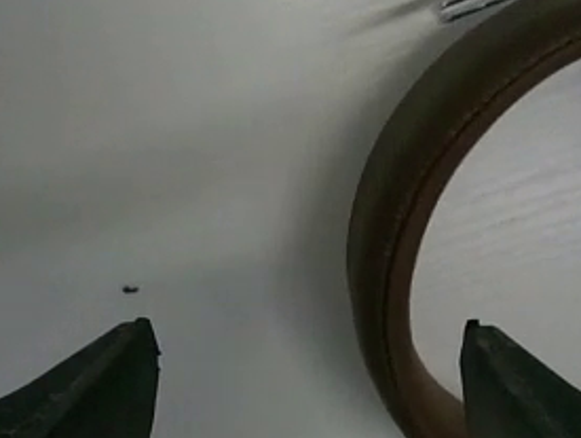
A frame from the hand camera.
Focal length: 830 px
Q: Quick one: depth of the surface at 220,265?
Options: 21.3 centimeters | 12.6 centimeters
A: 21.3 centimeters
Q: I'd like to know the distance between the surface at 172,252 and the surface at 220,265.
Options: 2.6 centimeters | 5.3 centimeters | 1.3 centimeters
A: 1.3 centimeters
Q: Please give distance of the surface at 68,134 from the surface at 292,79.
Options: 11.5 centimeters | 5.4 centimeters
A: 5.4 centimeters
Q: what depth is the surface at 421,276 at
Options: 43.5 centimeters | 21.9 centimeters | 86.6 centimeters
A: 21.9 centimeters
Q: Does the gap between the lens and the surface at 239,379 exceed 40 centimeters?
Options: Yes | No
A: No
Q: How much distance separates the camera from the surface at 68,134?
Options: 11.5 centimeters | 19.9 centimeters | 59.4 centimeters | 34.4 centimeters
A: 19.9 centimeters
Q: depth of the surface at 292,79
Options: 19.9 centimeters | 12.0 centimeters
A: 19.9 centimeters
